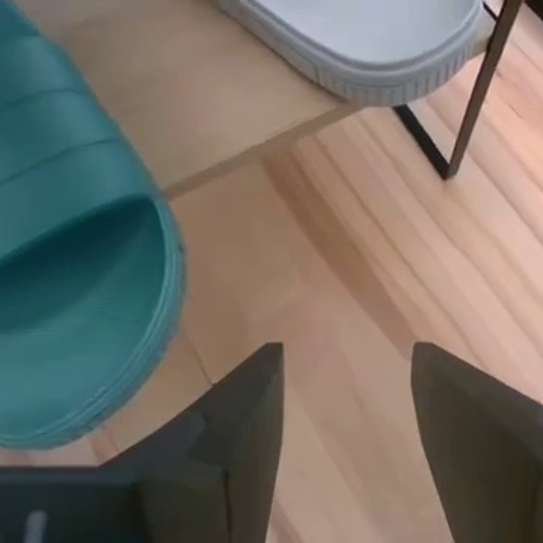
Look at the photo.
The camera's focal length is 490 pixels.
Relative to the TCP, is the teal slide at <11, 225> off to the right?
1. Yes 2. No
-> 2
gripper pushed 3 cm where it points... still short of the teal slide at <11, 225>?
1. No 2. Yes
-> 2
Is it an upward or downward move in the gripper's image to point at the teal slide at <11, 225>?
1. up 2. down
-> 1
